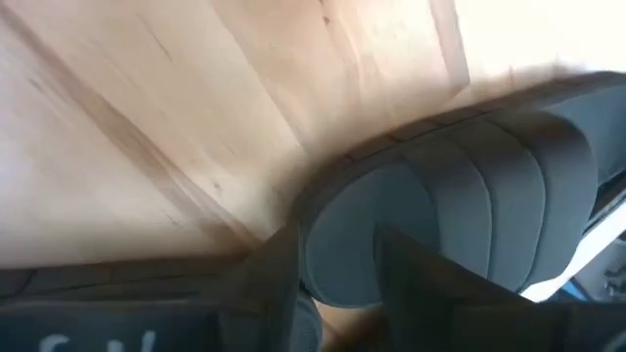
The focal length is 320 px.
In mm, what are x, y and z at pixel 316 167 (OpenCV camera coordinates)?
(2, -5, 153)

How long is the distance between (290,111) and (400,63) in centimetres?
5.8

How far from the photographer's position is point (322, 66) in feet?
0.434

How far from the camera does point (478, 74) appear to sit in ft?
0.564

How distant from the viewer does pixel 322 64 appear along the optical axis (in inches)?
5.18

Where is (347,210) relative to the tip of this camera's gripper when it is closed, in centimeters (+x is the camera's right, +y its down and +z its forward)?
(0.4, -0.5, 2.3)

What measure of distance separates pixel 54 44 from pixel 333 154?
0.360ft

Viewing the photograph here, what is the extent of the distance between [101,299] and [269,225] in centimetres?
7.3

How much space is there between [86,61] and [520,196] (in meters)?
0.174

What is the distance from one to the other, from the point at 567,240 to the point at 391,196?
10.3 centimetres

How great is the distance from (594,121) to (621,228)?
19.6 cm

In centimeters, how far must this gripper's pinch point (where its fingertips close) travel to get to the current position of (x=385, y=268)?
2.1

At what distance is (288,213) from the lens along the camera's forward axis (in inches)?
6.26

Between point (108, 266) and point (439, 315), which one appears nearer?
point (439, 315)

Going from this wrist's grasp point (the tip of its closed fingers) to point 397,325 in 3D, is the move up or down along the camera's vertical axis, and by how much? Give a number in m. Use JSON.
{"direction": "down", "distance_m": 0.022}

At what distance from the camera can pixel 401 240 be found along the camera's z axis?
9.0 cm

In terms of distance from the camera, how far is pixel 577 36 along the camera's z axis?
196 millimetres

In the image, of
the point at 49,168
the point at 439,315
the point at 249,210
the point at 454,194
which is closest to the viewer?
the point at 439,315

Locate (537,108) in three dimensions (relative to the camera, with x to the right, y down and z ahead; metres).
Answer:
(0.119, -0.037, 0.166)

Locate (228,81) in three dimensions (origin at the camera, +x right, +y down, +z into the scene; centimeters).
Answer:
(-3.1, -3.6, 12.0)

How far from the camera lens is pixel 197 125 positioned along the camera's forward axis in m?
0.123

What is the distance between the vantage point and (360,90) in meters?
0.145

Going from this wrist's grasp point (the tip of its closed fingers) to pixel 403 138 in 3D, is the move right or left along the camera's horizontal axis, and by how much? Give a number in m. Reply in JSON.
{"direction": "right", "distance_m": 0.033}

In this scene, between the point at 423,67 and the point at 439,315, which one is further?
the point at 423,67

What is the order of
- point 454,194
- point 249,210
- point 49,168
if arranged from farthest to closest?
point 249,210, point 454,194, point 49,168

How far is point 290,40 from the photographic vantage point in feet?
0.401

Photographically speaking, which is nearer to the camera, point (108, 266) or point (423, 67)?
point (108, 266)
